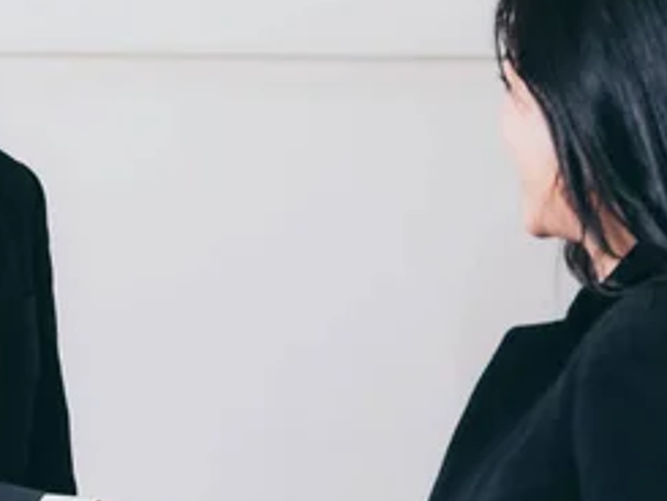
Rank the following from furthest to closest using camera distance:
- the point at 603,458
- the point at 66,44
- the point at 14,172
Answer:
the point at 66,44, the point at 14,172, the point at 603,458

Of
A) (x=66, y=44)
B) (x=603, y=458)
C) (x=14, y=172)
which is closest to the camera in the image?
(x=603, y=458)

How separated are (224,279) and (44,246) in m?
0.72

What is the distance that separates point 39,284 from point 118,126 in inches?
28.0

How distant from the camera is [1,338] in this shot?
2138mm

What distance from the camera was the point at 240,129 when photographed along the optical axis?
303 centimetres

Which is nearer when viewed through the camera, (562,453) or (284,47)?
(562,453)

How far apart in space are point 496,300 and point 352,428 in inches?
10.4

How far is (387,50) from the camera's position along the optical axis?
10.1 feet

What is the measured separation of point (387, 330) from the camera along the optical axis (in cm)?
309

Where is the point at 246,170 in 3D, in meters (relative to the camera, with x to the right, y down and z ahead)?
(-0.12, -0.11, 3.04)

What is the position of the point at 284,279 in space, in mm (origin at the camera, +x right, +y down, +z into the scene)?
(-66, 38, 3057)

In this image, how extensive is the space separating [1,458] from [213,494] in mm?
916

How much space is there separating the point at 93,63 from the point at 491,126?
55cm

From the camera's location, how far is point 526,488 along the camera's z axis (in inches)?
67.4

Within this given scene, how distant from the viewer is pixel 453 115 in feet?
10.2

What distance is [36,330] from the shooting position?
224cm

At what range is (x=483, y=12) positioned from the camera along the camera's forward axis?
10.3ft

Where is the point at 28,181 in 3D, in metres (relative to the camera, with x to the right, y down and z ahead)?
(-0.31, -0.07, 2.34)

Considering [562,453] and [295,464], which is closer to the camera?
[562,453]

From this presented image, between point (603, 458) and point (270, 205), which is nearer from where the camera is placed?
point (603, 458)

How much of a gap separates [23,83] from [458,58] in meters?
0.60

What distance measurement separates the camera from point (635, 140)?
171cm
